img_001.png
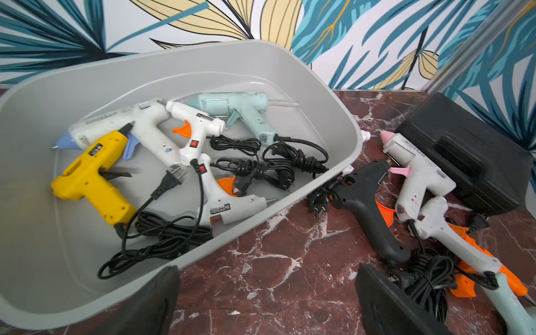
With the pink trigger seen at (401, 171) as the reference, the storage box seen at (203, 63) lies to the left in the picture.
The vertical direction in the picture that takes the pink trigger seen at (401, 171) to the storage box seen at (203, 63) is up.
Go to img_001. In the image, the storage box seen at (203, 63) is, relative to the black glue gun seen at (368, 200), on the left.
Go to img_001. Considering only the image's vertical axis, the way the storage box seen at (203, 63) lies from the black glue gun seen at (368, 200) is up.
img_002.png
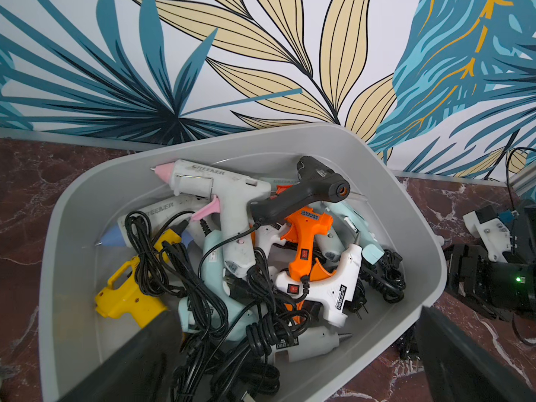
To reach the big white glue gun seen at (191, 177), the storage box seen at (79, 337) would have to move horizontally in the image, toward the right.
